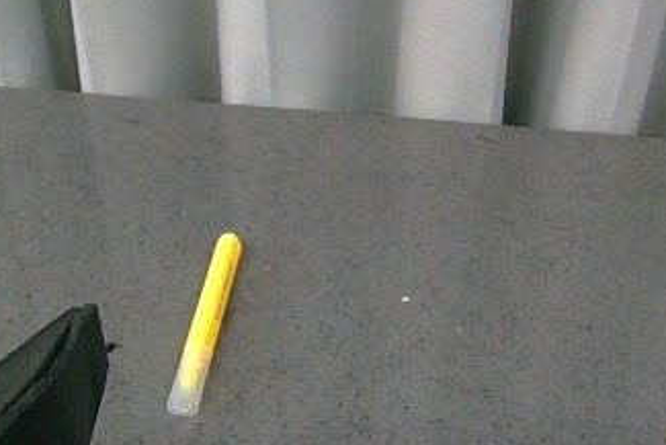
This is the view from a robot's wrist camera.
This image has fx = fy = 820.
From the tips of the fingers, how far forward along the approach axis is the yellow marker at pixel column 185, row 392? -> Roughly 0.217 metres.
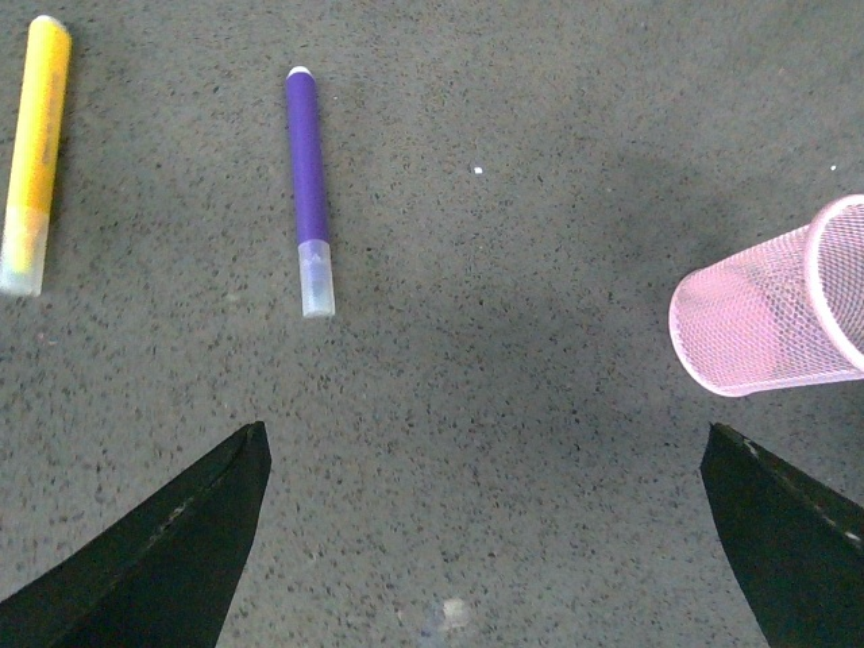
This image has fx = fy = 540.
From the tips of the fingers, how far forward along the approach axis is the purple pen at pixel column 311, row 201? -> Roughly 0.180 metres.
